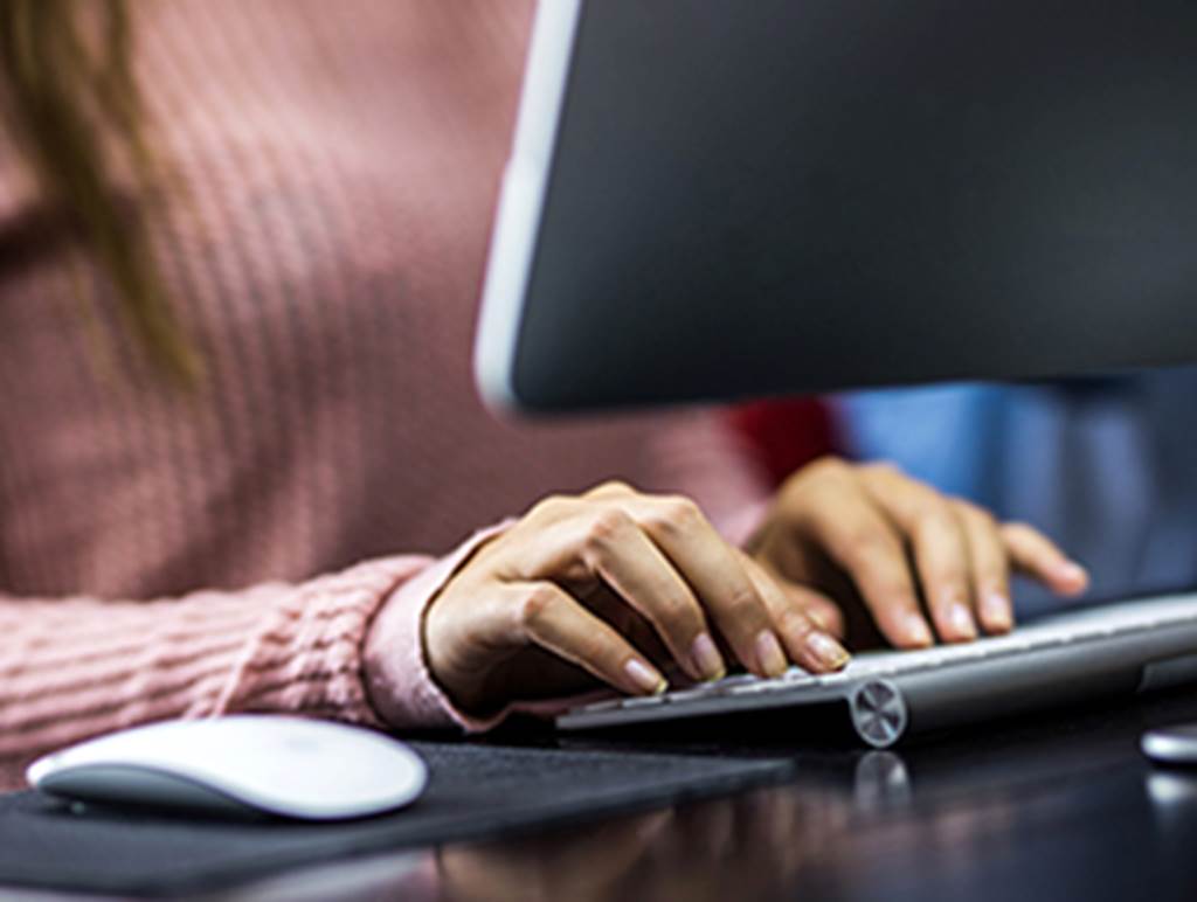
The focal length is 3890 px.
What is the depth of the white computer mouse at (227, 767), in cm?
105.8
